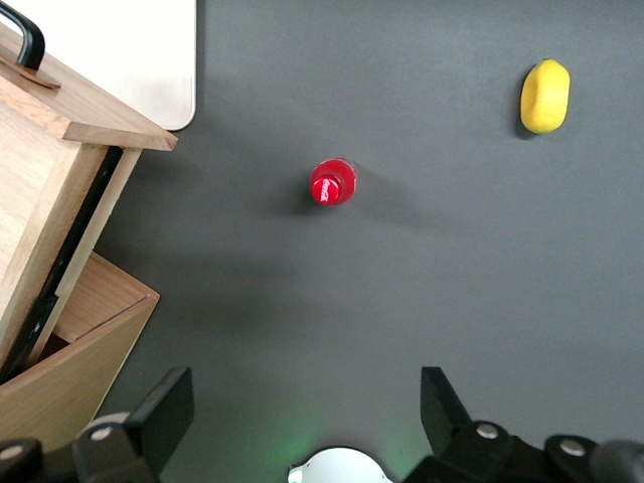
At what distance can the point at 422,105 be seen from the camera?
1.682ft

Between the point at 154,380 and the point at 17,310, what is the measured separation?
1.229 ft

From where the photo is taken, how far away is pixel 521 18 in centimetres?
47.7

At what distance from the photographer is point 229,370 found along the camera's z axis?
2.105 ft

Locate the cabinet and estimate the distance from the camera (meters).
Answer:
(71,352), 0.435 meters

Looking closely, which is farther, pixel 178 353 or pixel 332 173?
pixel 178 353

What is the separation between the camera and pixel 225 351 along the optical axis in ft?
2.078

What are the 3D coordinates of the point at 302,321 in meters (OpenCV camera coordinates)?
(-0.038, 0.124, 0.606)

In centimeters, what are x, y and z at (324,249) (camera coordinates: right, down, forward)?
(-0.3, 1.1, 57.4)

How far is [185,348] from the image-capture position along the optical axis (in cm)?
64.0

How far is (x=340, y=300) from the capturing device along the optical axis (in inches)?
23.27

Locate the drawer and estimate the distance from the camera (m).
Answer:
(50, 192), 0.294 m

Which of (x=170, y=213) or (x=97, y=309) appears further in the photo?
(x=170, y=213)

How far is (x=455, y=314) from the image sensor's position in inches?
22.75

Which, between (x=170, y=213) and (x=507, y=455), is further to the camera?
(x=170, y=213)

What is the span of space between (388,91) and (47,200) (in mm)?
405

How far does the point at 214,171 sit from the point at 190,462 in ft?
1.727

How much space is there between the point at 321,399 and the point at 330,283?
0.673 feet

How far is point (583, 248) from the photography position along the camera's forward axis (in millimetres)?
536
